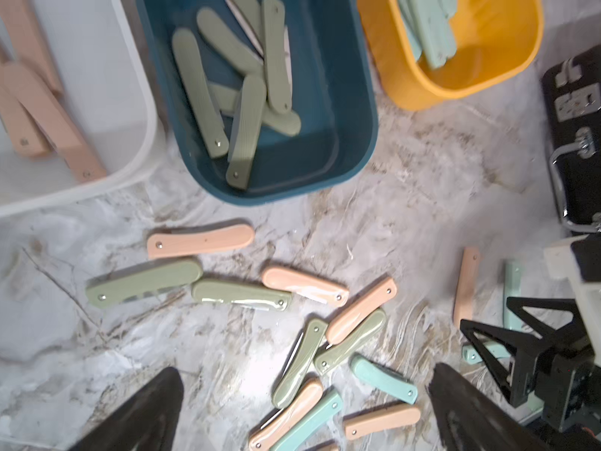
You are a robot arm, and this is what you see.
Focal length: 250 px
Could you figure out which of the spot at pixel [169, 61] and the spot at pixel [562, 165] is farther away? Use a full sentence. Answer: Comparing how far the spot at pixel [169, 61] and the spot at pixel [562, 165] are from the camera, the farther is the spot at pixel [562, 165].
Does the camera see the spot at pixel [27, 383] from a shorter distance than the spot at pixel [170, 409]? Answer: Nope.
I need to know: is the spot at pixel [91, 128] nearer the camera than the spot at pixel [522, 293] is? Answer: Yep.
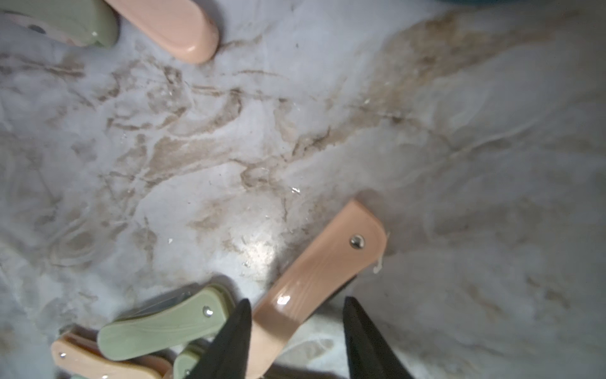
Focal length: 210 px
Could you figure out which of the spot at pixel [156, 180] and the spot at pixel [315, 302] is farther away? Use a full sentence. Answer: Comparing how far the spot at pixel [156, 180] and the spot at pixel [315, 302] are from the camera, the farther is the spot at pixel [156, 180].
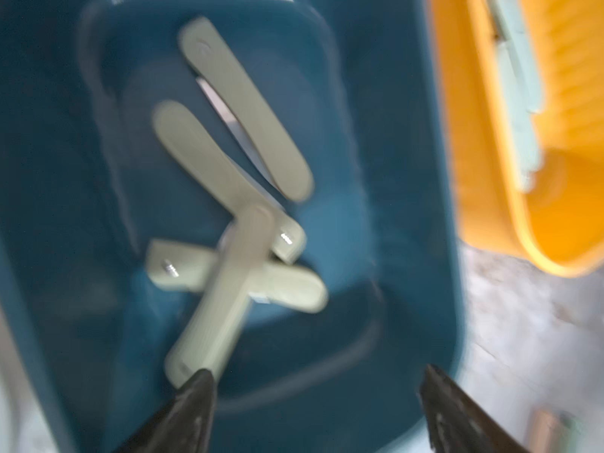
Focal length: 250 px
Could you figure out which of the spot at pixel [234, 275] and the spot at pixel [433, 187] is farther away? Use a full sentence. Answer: Comparing how far the spot at pixel [234, 275] and the spot at pixel [433, 187] are from the camera, the farther is the spot at pixel [234, 275].
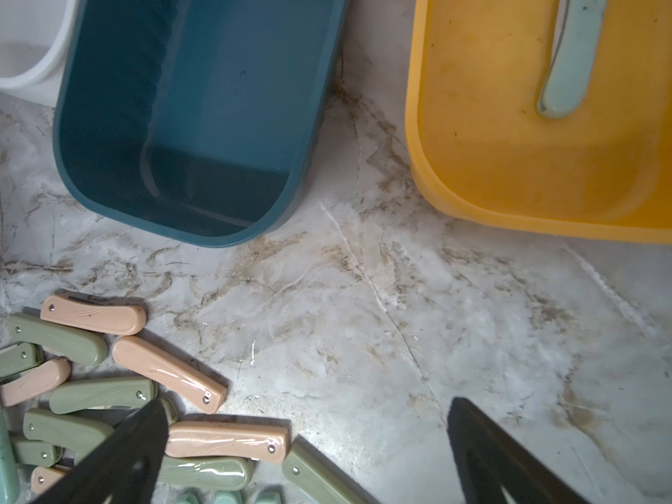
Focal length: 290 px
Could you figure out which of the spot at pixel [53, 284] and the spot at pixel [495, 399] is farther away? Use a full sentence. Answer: Comparing how far the spot at pixel [53, 284] and the spot at pixel [495, 399] are from the camera, the farther is the spot at pixel [53, 284].
